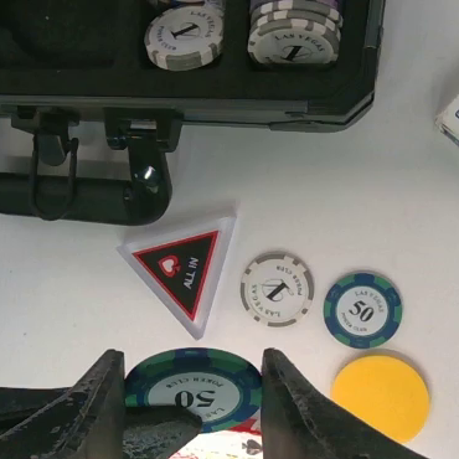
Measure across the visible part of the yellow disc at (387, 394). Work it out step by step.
Real size ~ 4.8 cm
Edge pixels: (346, 367), (426, 419)
Size in pixels = sqrt((426 - 346)**2 + (419 - 367)**2) = 95 px
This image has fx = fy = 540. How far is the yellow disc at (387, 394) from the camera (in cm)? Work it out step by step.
Distance from the camera = focal length * real size / size in pixels = 540 * 4.8 / 95 = 27.3 cm
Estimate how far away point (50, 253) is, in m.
0.333
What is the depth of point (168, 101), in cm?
24.5
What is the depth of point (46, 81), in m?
0.265
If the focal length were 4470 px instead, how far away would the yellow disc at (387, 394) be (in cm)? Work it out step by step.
Distance from the camera = focal length * real size / size in pixels = 4470 * 4.8 / 95 = 225.9 cm
